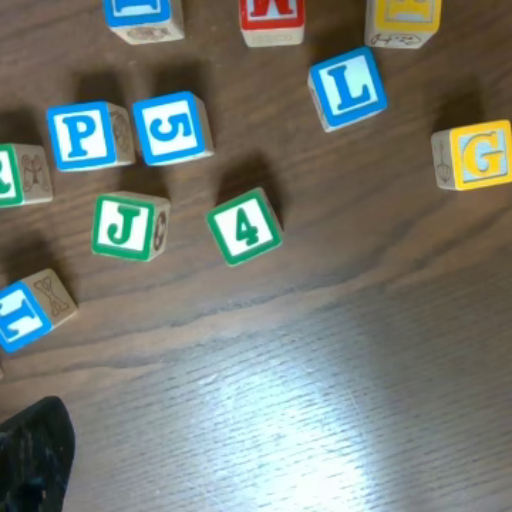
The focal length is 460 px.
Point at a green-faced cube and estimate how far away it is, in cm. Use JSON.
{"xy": [3, 171], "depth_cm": 22.4}
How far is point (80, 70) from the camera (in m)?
0.245
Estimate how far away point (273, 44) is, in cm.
23.8
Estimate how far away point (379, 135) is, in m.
0.251
